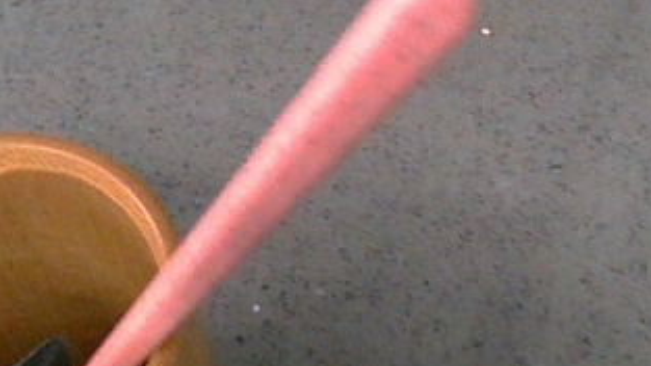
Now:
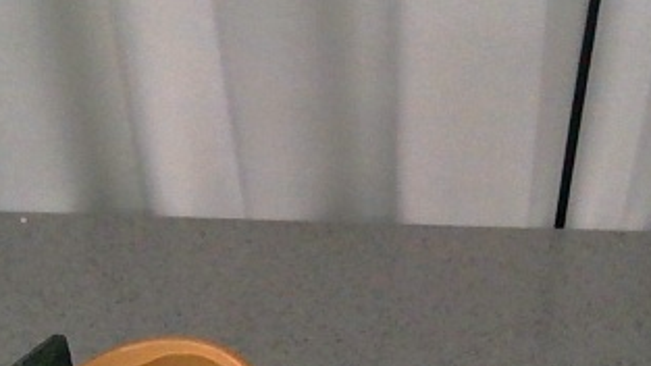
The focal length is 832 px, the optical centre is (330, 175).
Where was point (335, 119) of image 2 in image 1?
out of view
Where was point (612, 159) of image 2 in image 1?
out of view
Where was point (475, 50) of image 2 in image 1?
out of view
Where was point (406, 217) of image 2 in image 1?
out of view
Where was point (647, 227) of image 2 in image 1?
out of view
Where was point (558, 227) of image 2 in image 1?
out of view
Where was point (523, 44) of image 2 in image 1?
out of view
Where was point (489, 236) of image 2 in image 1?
out of view
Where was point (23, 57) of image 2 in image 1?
out of view
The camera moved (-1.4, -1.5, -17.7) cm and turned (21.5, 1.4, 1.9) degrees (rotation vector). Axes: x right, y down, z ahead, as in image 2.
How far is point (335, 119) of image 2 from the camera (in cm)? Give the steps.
Same point in image 1: out of view, so can't triangulate
Depth ≈ 62.9 cm
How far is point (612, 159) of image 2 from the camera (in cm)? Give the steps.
Same point in image 1: out of view, so can't triangulate
Depth ≈ 60.6 cm
